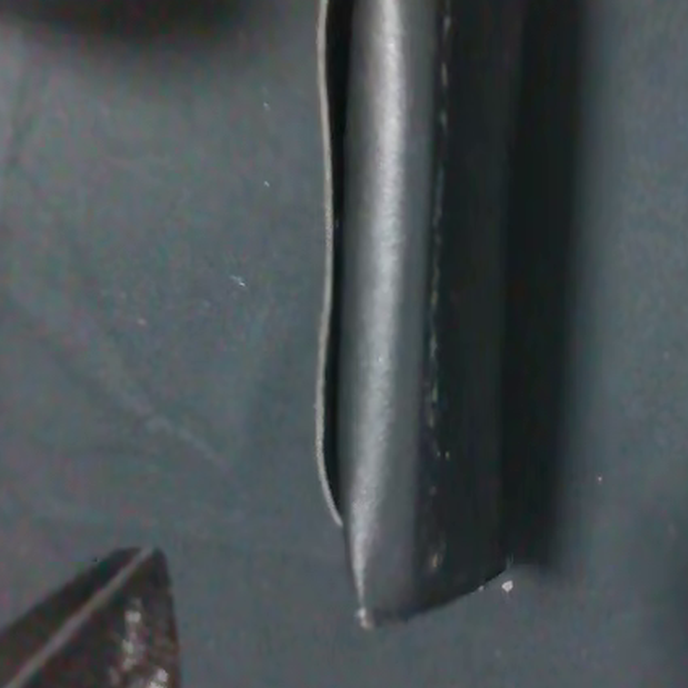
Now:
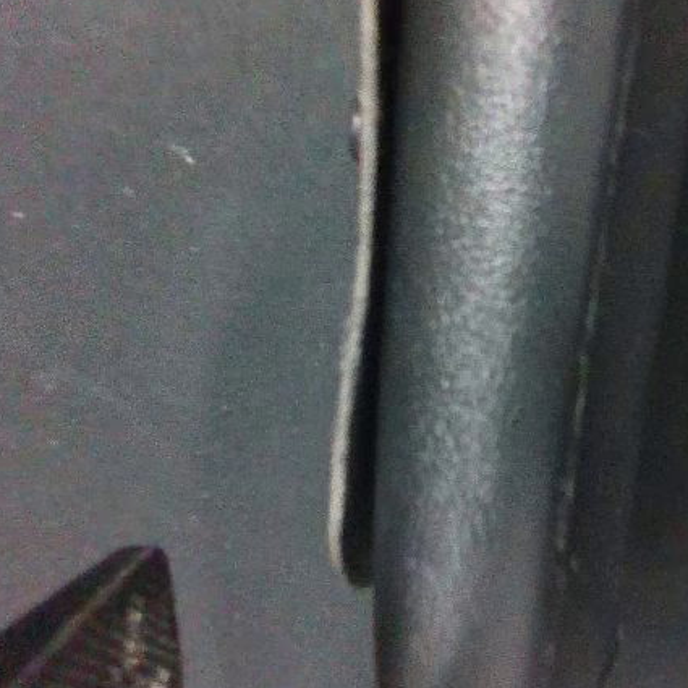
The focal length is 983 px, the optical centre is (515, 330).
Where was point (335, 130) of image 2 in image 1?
[323, 265]
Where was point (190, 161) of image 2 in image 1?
[238, 288]
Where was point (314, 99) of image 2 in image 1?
[311, 248]
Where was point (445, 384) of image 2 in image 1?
[370, 340]
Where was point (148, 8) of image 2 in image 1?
[217, 204]
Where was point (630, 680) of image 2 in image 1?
[531, 631]
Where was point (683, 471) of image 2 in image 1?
[551, 470]
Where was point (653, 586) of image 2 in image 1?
[540, 556]
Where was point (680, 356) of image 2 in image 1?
[540, 392]
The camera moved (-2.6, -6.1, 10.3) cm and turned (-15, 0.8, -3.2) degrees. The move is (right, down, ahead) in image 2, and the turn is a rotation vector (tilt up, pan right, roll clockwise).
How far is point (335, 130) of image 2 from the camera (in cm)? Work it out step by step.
Match in image 1: (323, 265)
Lens distortion: small
Without the rotation = (323, 265) rotated by (15, -0.8, 3.2) degrees = (309, -17)
Disparity in y = -17 - 130 = -147 px
Pixels from centre = -17 - 330 = -347 px
Depth = (focal length * move down - pixels from centre * move ahead) / disparity = (983 * (-6.1) - (-347) * 10.3) / (-147) = (-5996.3 - (-3574.1)) / (-147) = -2422.2 / (-147) = 16.5 cm
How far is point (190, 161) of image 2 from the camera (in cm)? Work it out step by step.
Match in image 1: (238, 288)
Lens distortion: small
Without the rotation = (238, 288) rotated by (15, -0.8, 3.2) degrees = (219, 3)
Disparity in y = 3 - 161 = -158 px
Pixels from centre = 3 - 330 = -327 px
Depth = (focal length * move down - pixels from centre * move ahead) / disparity = (983 * (-6.1) - (-327) * 10.3) / (-158) = (-5996.3 - (-3368.1)) / (-158) = -2628.2 / (-158) = 16.6 cm
